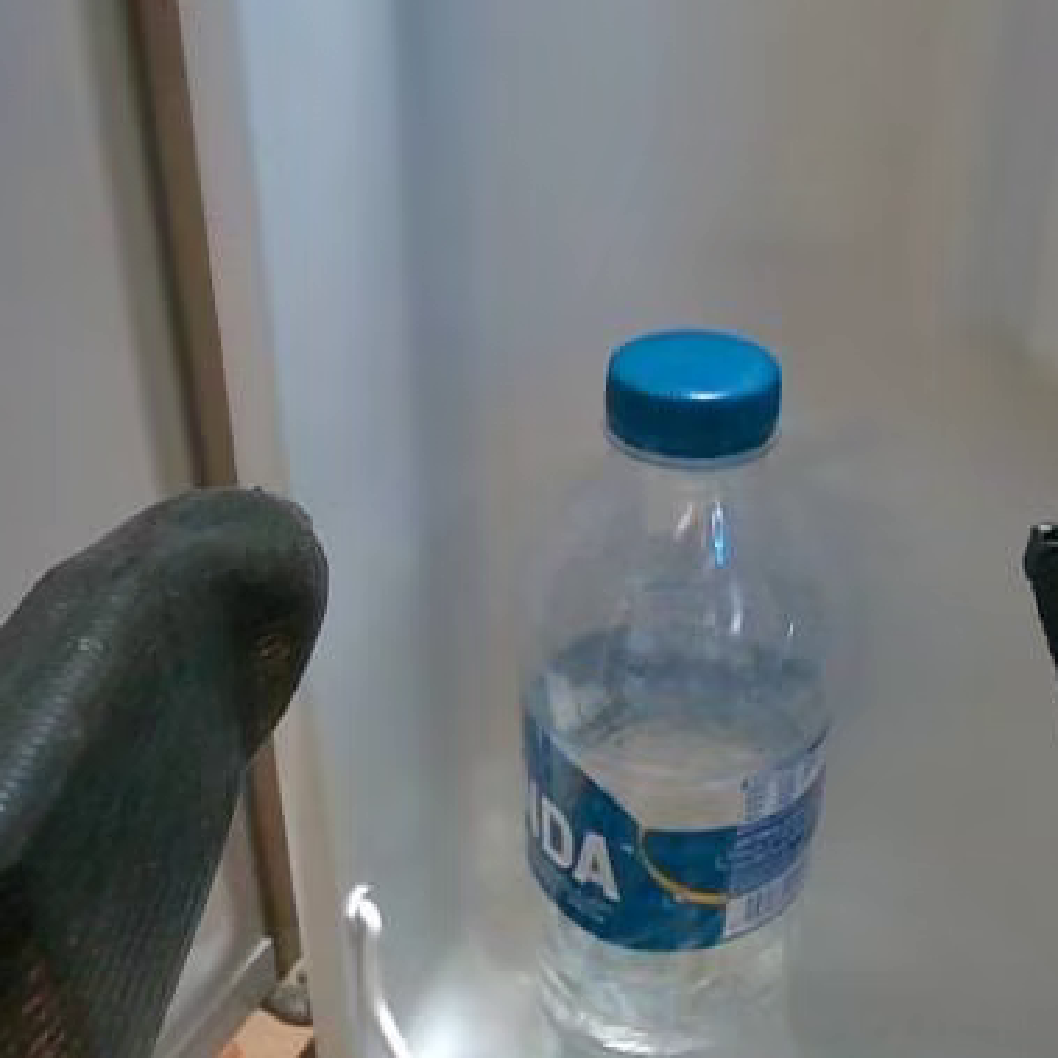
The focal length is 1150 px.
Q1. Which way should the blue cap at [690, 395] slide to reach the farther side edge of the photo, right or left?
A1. left

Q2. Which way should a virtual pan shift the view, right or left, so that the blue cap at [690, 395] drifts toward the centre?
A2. right

